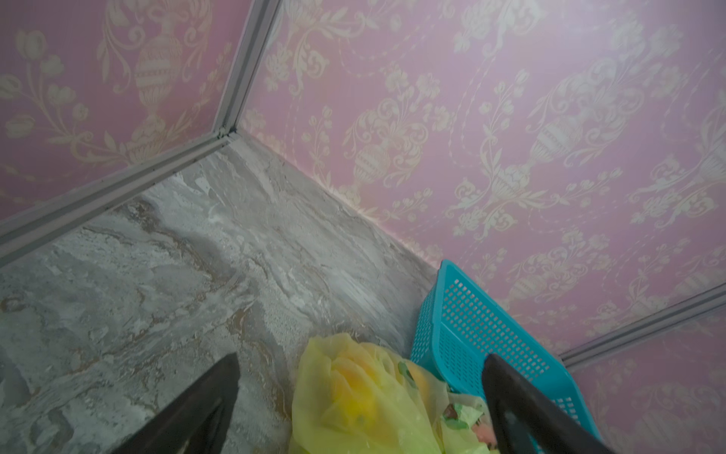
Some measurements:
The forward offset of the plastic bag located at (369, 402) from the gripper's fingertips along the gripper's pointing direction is 0.073 metres.
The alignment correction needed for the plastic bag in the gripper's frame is 0.010 metres to the right and 0.145 metres down.
